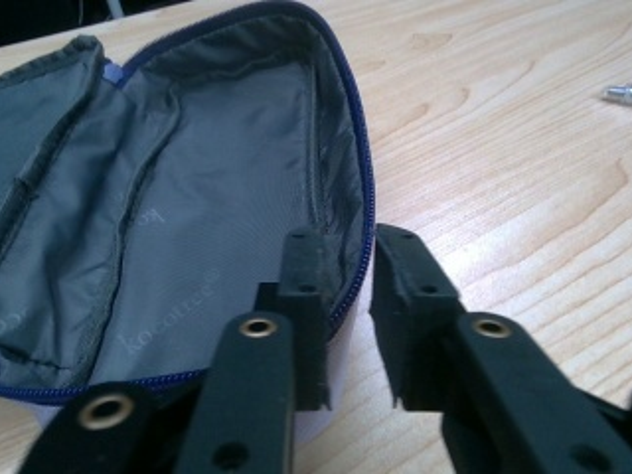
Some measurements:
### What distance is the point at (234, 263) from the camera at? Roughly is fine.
19 cm

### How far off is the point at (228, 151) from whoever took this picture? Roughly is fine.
23 cm

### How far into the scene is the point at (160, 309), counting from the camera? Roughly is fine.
17 cm

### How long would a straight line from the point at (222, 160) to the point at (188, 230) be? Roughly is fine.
5 cm

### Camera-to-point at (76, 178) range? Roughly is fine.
20 cm

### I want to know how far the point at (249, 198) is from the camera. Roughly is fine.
21 cm

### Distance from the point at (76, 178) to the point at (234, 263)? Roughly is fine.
9 cm

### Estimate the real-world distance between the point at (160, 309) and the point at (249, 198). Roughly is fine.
7 cm

